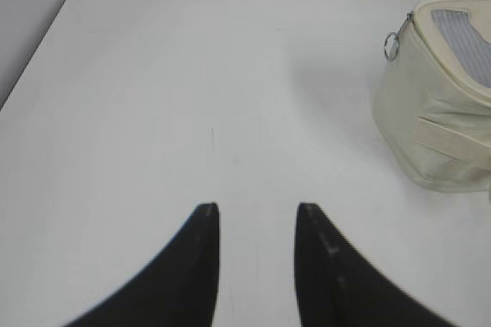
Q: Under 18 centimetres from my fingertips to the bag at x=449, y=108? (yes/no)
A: No
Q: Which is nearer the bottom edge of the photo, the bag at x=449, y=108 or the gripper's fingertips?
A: The gripper's fingertips
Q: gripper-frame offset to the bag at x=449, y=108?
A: Right 17.1 centimetres, down 5.3 centimetres and forward 25.4 centimetres
